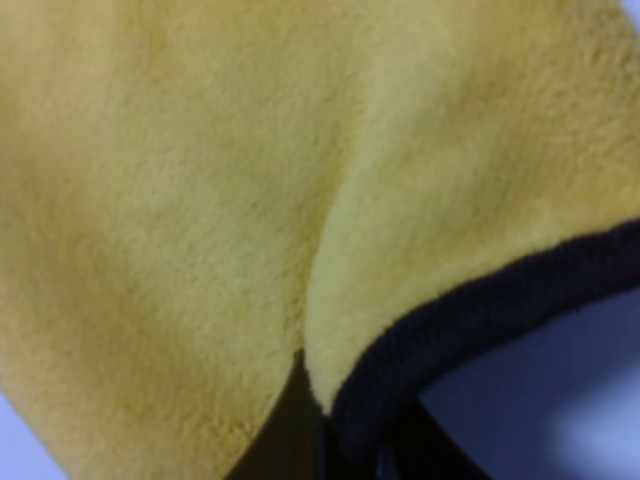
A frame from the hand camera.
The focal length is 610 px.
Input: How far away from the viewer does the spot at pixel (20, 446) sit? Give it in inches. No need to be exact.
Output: 6 in.
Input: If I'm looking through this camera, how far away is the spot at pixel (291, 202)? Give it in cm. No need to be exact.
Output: 13 cm.
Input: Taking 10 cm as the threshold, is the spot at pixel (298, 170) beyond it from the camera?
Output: Yes.
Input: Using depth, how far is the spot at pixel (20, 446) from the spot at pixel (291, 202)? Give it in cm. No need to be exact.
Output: 9 cm.
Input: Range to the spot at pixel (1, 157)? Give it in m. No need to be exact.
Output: 0.15 m.
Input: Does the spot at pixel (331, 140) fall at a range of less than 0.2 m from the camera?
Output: Yes.
